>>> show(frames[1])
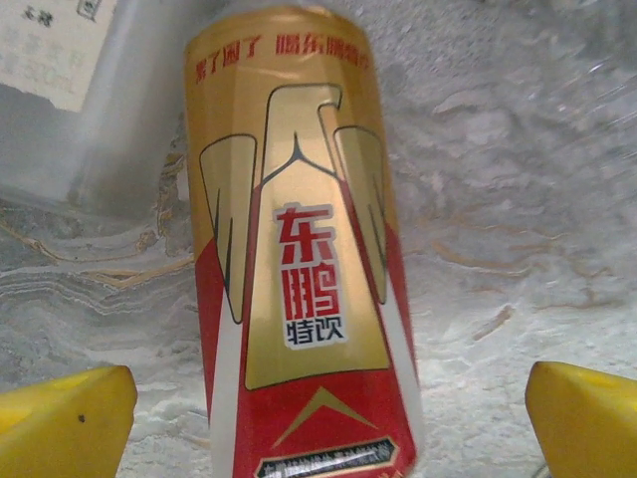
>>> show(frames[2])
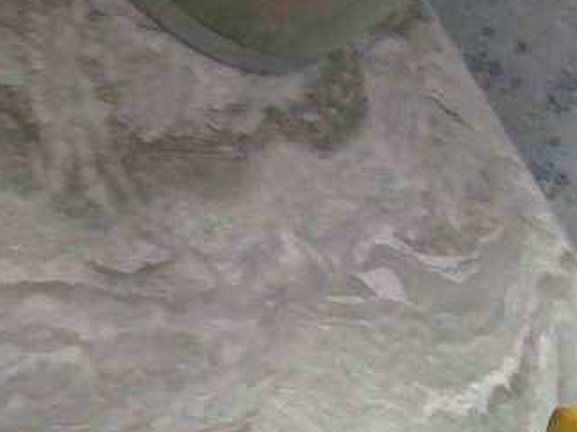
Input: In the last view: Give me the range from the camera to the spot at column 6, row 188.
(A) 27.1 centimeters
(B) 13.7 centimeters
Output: (A) 27.1 centimeters
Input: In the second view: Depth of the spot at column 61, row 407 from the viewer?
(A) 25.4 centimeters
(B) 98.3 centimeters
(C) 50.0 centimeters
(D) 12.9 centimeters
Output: (A) 25.4 centimeters
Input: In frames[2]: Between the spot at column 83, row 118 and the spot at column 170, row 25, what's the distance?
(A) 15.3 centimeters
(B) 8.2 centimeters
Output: (B) 8.2 centimeters
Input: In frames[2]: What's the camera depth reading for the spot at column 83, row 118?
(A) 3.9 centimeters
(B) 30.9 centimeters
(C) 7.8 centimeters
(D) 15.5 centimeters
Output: (B) 30.9 centimeters
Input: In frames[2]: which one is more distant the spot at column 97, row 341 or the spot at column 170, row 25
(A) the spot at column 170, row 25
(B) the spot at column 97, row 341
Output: (A) the spot at column 170, row 25
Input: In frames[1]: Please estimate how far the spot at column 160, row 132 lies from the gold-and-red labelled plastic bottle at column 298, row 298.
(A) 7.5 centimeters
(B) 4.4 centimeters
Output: (A) 7.5 centimeters
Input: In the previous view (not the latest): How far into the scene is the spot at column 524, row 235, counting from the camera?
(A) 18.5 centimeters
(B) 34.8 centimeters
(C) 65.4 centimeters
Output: (A) 18.5 centimeters
